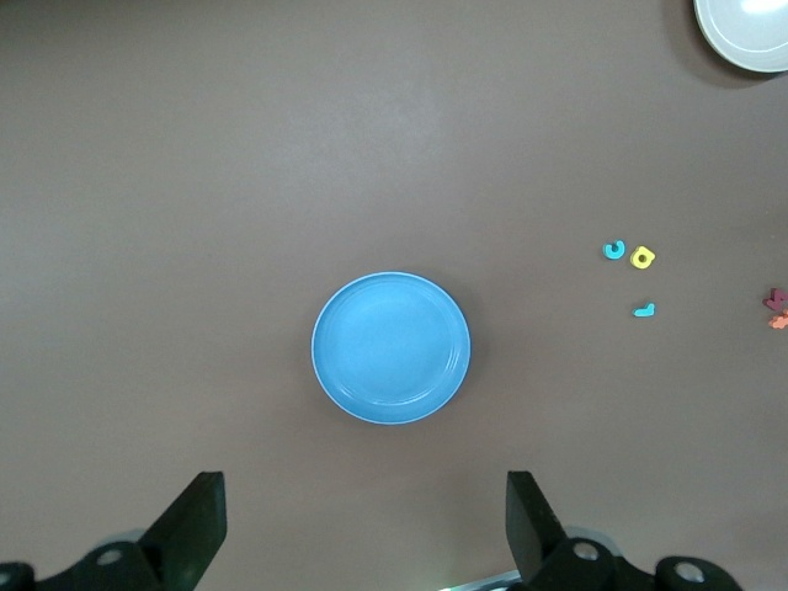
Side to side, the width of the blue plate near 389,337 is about 0.197 m.
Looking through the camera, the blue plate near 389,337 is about 0.612 m away.
